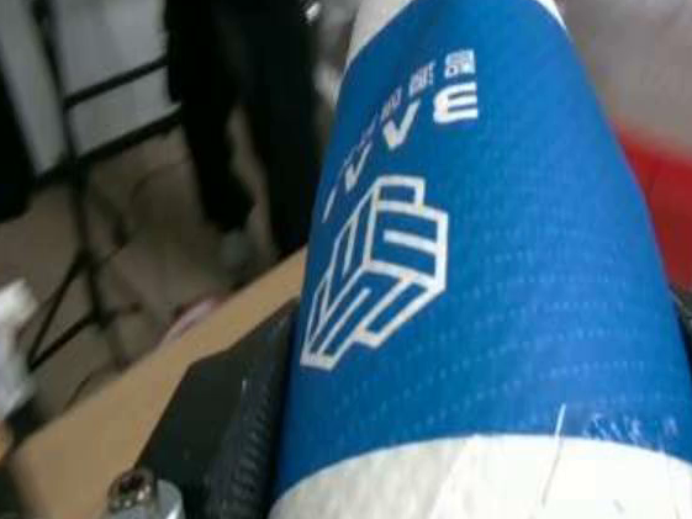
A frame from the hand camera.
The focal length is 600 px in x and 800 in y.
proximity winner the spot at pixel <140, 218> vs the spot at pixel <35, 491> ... the spot at pixel <35, 491>
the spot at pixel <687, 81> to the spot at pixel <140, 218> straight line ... 82.3 inches
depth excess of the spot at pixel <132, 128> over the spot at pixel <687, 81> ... 86.5 inches
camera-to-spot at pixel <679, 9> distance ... 19.1 inches
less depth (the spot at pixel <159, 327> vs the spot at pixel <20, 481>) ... the spot at pixel <20, 481>
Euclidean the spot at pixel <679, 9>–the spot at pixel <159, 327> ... 66.3 inches
